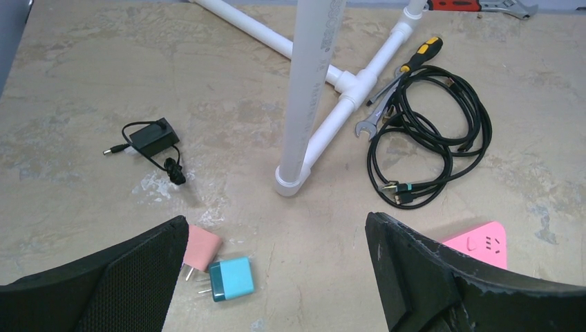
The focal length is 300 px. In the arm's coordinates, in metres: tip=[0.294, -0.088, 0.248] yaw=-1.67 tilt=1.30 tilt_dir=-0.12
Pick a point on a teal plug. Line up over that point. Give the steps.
Teal plug: pixel (231, 273)
Where the gripper would land: (270, 274)
Gap right in the picture ≈ -0.043 m
Gap up in the picture ≈ -0.002 m
Picture right, in the arm's axes = (cos(yaw), sin(yaw)) = (cos(-1.67), sin(-1.67)) = (-0.099, -0.995)
Picture up, in the arm's axes = (-sin(yaw), cos(yaw)) = (0.995, -0.099)
Move = gap right * picture right + gap up * picture up = -0.043 * (-0.099, -0.995) + (-0.002) * (0.995, -0.099) = (0.002, 0.043) m
Goal = tip + move = (0.294, -0.088) + (0.002, 0.043) = (0.296, -0.045) m
Length of the move = sqrt(0.002^2 + 0.043^2) = 0.043 m
Lined up before moving (within 0.02 m)? 0.043 >= 0.02, so no
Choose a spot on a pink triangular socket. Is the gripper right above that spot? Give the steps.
Pink triangular socket: pixel (481, 242)
Where the gripper would land: (270, 274)
Gap right in the picture ≈ 0.259 m
Gap up in the picture ≈ 0.038 m
Picture right, in the arm's axes = (cos(yaw), sin(yaw)) = (cos(-1.67), sin(-1.67)) = (-0.099, -0.995)
Picture up, in the arm's axes = (-sin(yaw), cos(yaw)) = (0.995, -0.099)
Move = gap right * picture right + gap up * picture up = 0.259 * (-0.099, -0.995) + 0.038 * (0.995, -0.099) = (0.012, -0.261) m
Goal = tip + move = (0.294, -0.088) + (0.012, -0.261) = (0.306, -0.349) m
Length of the move = sqrt(0.012^2 + (-0.261)^2) = 0.261 m
Lined up (within 0.02 m)? 0.261 >= 0.02, so no
